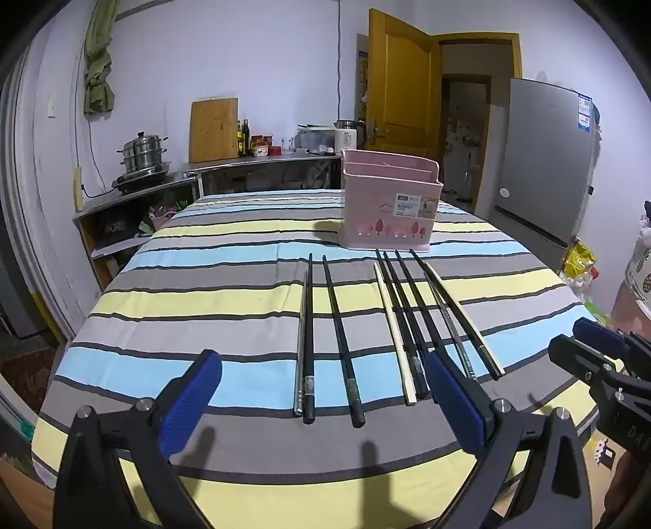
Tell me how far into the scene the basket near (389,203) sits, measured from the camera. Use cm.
about 32.9 centimetres
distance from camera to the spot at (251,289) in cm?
about 27.6 centimetres
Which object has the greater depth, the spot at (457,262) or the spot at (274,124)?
the spot at (274,124)
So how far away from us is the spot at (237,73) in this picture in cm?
about 118.3 centimetres
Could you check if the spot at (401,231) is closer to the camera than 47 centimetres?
yes
